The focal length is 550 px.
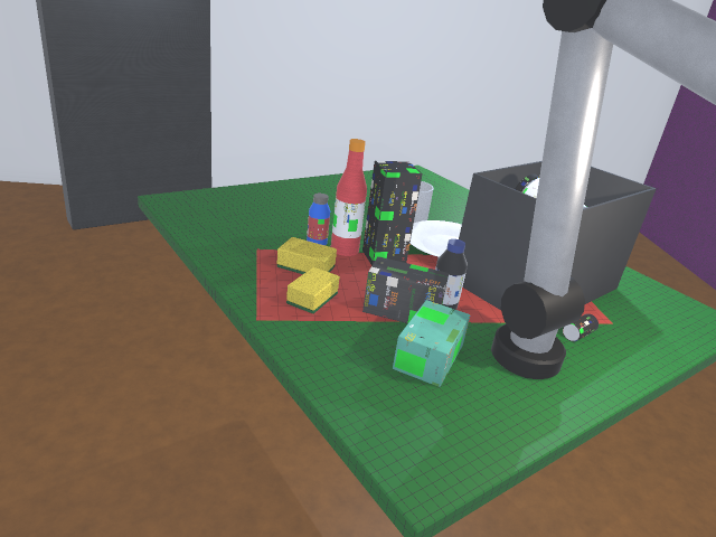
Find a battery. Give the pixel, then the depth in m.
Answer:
[581, 328], 0.927 m

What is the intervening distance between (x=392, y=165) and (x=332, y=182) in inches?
18.73

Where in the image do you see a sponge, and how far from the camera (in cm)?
(305, 256), 101.7 cm

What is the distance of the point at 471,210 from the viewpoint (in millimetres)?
1007

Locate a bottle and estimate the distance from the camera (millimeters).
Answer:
(350,203), 1070 millimeters

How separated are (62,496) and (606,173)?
1.696 metres

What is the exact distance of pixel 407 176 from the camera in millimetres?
1022

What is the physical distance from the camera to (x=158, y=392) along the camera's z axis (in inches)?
80.34

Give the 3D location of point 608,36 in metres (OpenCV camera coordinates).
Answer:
(0.296, -0.275, 0.650)

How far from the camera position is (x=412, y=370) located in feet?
2.632

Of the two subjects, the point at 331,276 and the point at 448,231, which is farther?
the point at 448,231

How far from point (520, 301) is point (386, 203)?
1.119ft

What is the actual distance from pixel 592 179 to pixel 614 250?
0.171 m

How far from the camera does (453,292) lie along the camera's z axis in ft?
3.151

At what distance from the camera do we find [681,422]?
2.240 metres

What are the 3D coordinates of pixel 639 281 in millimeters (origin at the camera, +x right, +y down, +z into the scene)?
(607, 28, 1184)

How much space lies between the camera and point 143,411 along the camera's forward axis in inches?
76.72

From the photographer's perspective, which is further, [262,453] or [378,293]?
[262,453]

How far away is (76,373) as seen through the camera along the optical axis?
2.079 meters

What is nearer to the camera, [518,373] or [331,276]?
[518,373]
